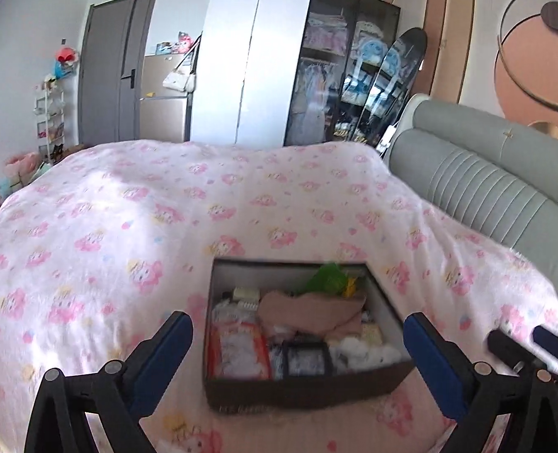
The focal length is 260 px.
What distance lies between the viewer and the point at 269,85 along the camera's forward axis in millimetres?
1764

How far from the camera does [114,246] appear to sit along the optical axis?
0.524 meters

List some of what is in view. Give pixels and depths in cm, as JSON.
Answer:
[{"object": "pink flowered bedspread", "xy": [131, 228], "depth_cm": 57.6}]

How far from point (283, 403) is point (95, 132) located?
3.028 meters

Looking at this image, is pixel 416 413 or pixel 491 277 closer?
pixel 416 413

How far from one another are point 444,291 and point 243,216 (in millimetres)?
578

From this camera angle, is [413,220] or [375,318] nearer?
[375,318]

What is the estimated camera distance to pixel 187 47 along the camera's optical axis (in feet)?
5.395

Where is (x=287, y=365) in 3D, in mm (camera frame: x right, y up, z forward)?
(10, -203, 335)

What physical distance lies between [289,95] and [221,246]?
5.359 ft

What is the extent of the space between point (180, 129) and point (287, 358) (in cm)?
204.6

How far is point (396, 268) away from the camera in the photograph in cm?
58.0

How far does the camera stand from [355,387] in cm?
29.4

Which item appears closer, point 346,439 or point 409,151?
point 346,439

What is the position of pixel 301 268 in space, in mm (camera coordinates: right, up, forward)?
(41, -77, 467)

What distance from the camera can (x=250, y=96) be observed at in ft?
5.904

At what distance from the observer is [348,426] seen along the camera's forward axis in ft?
0.926

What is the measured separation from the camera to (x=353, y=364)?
31.9 centimetres
